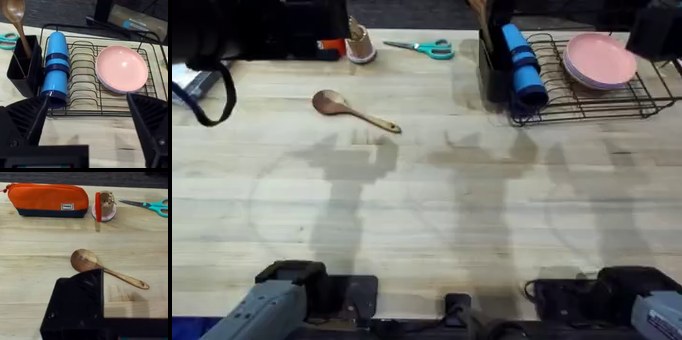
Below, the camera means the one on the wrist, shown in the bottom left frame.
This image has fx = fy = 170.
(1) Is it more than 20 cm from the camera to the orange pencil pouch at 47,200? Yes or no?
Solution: yes
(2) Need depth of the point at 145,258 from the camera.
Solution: approximately 51.1 cm
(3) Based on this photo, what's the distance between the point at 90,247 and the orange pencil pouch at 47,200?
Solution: approximately 18.6 cm
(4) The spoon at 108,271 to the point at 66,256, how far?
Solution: approximately 13.3 cm
